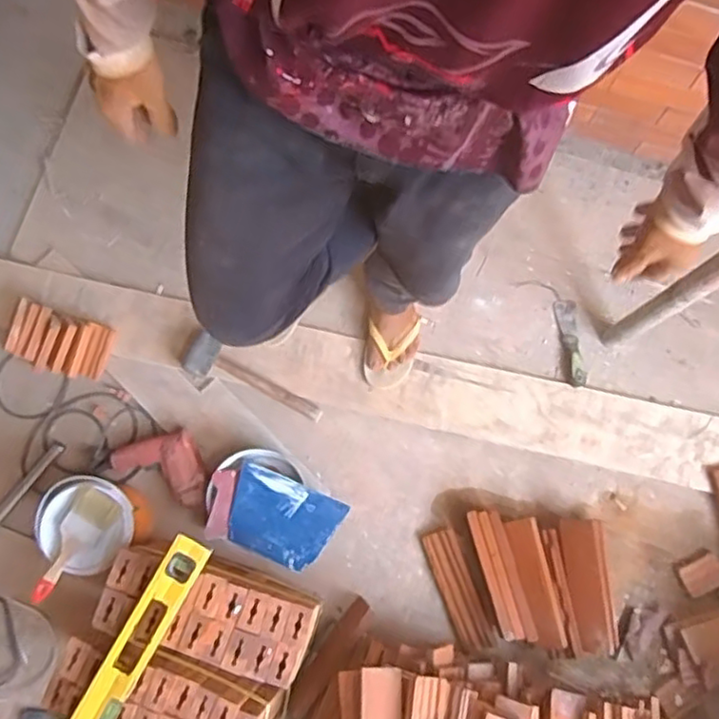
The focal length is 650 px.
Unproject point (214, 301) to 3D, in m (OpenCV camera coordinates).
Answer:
(-0.159, -0.064, 0.711)

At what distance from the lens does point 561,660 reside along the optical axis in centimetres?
124.1

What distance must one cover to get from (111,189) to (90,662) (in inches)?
36.90

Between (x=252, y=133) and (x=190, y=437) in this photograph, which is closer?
(x=252, y=133)

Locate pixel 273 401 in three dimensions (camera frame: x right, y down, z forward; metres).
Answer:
(-0.175, 0.086, 1.320)

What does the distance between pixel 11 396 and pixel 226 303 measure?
34.37 inches

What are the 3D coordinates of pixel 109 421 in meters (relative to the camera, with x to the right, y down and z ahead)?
(-0.508, 0.127, 1.318)

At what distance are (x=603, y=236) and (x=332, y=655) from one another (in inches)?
39.85

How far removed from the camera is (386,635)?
126.6 cm

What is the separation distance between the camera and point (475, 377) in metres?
1.312

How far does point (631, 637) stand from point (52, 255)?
1398 millimetres

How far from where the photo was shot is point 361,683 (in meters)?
1.046

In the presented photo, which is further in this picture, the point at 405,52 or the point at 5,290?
the point at 5,290

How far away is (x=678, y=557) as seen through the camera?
4.152 feet

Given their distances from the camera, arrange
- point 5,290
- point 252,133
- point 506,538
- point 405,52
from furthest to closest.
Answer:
point 5,290, point 506,538, point 252,133, point 405,52

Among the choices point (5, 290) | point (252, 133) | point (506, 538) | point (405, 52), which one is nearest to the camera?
point (405, 52)

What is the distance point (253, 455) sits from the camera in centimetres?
126.6

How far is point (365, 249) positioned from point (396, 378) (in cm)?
46.9

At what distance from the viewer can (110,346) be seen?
1348mm

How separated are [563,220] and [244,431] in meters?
0.820

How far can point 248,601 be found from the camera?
3.453ft

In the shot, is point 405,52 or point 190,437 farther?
point 190,437

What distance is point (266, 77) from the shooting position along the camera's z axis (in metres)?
0.522
